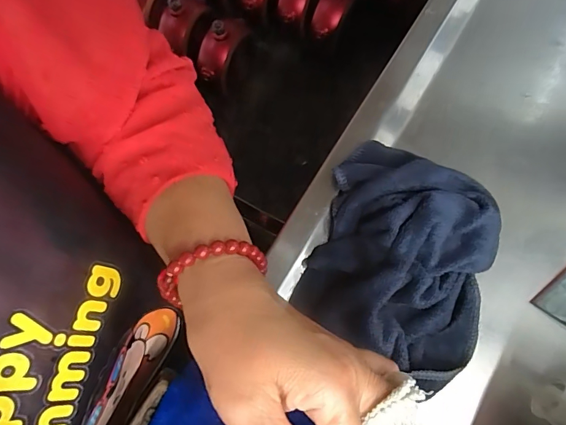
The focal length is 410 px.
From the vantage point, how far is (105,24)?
251 mm

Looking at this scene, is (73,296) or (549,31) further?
(549,31)

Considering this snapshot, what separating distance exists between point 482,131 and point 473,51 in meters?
0.108

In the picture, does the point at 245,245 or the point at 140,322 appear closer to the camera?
the point at 245,245

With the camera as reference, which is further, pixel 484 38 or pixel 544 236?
pixel 544 236

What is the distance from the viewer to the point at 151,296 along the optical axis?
30.2cm

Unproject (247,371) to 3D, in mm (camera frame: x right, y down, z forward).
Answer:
(-14, 68, 176)

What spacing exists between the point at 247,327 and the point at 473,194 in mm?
213

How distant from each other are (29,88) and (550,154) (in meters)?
0.542

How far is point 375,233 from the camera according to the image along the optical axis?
0.983 feet

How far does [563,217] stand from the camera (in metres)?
0.495

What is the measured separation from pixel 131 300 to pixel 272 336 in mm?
127

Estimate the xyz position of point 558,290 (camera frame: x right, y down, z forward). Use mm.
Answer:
(230, 65, 318)

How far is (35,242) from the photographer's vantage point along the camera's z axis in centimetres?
20.9

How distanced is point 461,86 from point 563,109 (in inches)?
4.83

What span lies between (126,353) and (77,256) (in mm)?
94

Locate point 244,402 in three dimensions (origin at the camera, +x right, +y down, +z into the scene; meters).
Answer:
(-0.016, 0.080, 0.173)

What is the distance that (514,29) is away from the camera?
1.453 ft

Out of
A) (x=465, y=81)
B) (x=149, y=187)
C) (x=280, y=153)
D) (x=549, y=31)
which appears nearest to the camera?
(x=149, y=187)

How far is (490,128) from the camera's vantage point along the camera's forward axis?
1.701ft

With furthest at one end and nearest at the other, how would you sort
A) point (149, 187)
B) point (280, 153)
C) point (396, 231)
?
1. point (280, 153)
2. point (396, 231)
3. point (149, 187)

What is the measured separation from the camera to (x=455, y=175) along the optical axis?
1.005 ft

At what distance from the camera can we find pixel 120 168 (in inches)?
10.77
